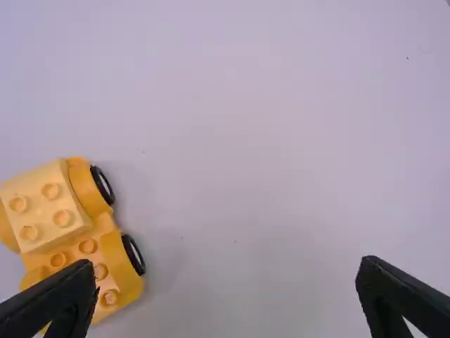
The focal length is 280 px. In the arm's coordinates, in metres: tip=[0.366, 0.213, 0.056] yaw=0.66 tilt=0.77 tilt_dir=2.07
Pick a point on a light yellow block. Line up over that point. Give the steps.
Light yellow block: at (44, 204)
Spot straight below the gripper: (207, 267)
Error right in the picture ≈ -0.090 m
Error up in the picture ≈ 0.033 m
Picture right, in the arm's axes = (cos(yaw), sin(yaw)) = (cos(0.66), sin(0.66)) = (0.790, 0.613)
Picture up, in the arm's axes = (-sin(yaw), cos(yaw)) = (-0.613, 0.790)
Move = error right * picture right + error up * picture up = -0.090 * (0.790, 0.613) + 0.033 * (-0.613, 0.790) = (-0.091, -0.029) m
Goal = tip + move = (0.366, 0.213) + (-0.091, -0.029) = (0.275, 0.184) m
Distance to move = sqrt((-0.091)^2 + (-0.029)^2) = 0.096 m
Lined up already (within 0.02 m)? 0.096 >= 0.02, so no
